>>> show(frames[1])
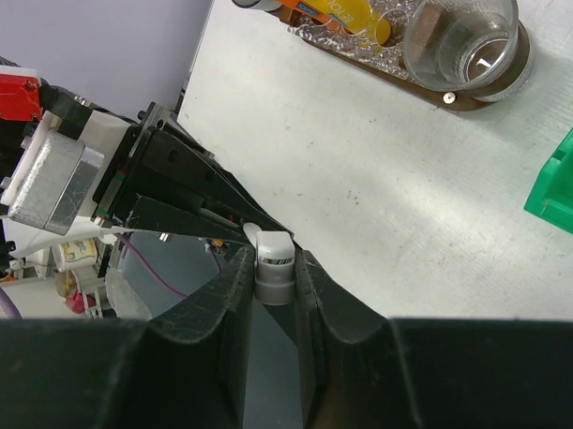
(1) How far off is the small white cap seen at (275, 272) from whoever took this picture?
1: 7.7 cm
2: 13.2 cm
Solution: 2: 13.2 cm
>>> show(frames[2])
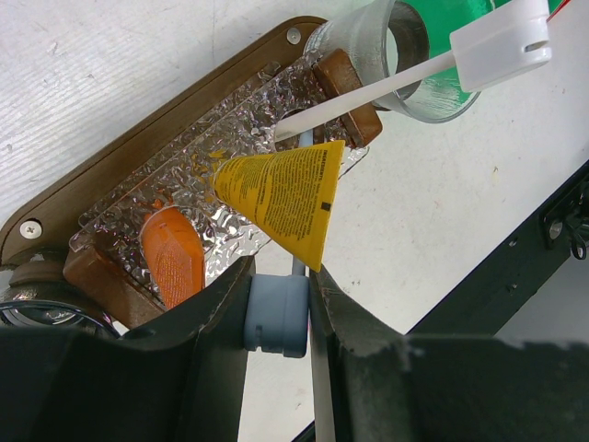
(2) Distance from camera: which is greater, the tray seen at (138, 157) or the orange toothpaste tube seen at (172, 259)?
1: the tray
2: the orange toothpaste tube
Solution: 1: the tray
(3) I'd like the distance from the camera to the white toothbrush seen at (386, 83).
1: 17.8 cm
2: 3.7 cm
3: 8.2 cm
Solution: 1: 17.8 cm
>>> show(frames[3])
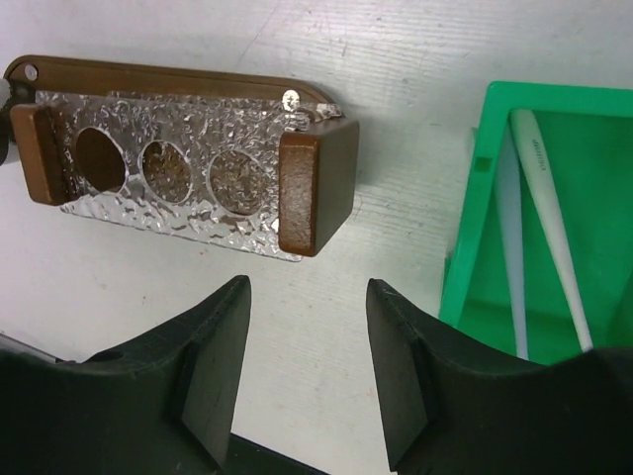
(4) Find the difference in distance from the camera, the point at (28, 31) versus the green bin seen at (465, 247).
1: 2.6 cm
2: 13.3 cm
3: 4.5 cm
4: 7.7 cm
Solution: 2: 13.3 cm
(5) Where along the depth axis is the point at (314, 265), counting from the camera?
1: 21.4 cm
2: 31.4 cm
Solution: 2: 31.4 cm
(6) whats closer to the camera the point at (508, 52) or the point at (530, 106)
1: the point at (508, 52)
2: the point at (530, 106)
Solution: 2: the point at (530, 106)
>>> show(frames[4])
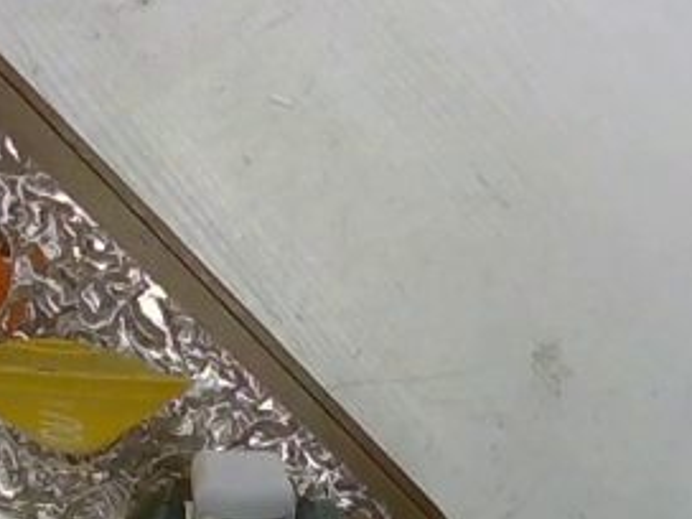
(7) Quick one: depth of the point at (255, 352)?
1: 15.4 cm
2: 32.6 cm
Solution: 2: 32.6 cm
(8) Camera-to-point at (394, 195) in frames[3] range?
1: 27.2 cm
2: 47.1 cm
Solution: 1: 27.2 cm
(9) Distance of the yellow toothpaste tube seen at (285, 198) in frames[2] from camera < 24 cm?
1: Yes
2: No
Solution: 1: Yes
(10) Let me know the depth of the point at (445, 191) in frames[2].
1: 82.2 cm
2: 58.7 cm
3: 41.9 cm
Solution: 3: 41.9 cm
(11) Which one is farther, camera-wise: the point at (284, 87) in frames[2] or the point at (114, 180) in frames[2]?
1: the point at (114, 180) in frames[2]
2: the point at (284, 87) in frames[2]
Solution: 1: the point at (114, 180) in frames[2]
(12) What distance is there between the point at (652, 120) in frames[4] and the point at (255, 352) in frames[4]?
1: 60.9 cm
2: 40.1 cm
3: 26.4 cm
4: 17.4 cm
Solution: 4: 17.4 cm
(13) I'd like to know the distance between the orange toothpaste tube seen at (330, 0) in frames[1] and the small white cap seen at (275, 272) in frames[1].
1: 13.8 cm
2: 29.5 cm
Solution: 2: 29.5 cm
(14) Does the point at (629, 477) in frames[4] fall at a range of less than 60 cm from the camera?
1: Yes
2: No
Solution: 1: Yes
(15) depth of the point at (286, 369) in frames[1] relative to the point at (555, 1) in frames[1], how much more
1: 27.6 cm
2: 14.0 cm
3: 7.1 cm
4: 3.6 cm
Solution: 1: 27.6 cm
